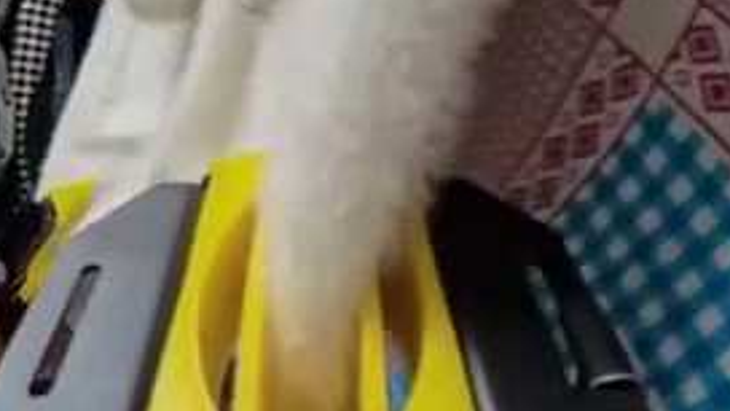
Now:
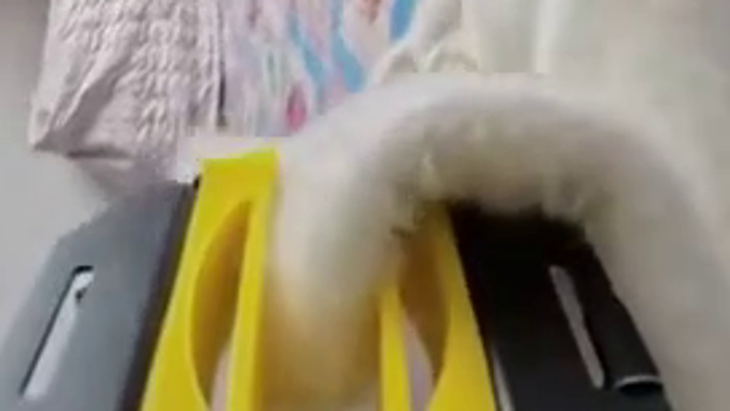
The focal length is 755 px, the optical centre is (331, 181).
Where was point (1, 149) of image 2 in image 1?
out of view
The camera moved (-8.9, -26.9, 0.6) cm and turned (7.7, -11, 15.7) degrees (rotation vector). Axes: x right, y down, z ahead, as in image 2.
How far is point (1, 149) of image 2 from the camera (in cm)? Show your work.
In image 1: out of view, so can't triangulate
Depth ≈ 239.4 cm
